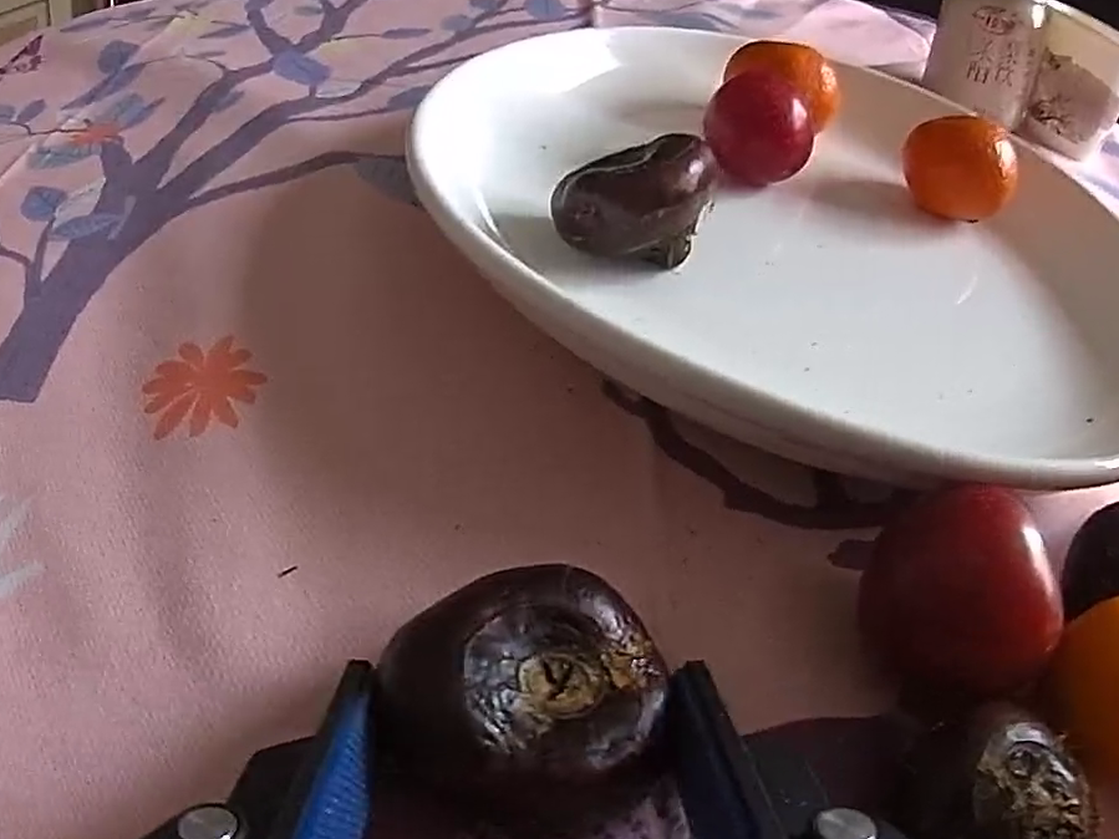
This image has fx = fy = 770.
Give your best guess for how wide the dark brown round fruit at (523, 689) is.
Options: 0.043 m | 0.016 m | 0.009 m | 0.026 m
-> 0.043 m
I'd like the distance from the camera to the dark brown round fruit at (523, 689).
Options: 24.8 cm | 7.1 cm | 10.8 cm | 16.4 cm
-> 10.8 cm
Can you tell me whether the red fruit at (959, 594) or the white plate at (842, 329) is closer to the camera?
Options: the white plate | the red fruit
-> the red fruit
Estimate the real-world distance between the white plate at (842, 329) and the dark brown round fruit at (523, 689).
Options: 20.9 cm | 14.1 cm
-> 14.1 cm
